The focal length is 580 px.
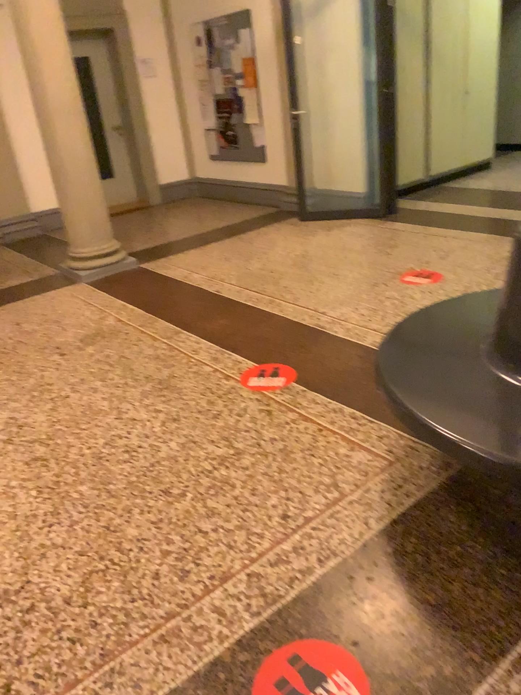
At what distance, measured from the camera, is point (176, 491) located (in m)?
2.23

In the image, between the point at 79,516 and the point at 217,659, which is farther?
the point at 79,516

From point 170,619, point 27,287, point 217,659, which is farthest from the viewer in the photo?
point 27,287

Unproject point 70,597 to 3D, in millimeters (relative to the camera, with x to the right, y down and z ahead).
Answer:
(-593, 808, 1812)

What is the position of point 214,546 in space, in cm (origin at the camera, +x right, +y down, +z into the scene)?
(-15, 69, 195)

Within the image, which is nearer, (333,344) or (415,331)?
(415,331)

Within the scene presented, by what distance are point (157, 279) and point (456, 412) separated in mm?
3470

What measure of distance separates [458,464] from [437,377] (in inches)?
14.8

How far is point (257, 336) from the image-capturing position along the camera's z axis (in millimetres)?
3496

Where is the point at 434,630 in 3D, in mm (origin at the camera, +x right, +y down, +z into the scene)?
(475, 787, 1567)

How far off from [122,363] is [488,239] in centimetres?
322

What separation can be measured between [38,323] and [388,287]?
2.51m

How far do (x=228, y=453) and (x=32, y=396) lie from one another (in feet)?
4.21

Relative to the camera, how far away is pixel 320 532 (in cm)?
196

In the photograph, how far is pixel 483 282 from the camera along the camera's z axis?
3922 millimetres

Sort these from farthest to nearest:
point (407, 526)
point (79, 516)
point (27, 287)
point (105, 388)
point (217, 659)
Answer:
point (27, 287), point (105, 388), point (79, 516), point (407, 526), point (217, 659)

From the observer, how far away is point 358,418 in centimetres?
256

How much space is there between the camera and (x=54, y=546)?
203 centimetres

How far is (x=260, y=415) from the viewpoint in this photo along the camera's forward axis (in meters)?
2.69

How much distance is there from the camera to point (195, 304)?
13.7ft

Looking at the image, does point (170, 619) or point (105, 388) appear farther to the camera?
point (105, 388)

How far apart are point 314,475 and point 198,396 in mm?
892

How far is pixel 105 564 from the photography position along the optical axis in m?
1.92
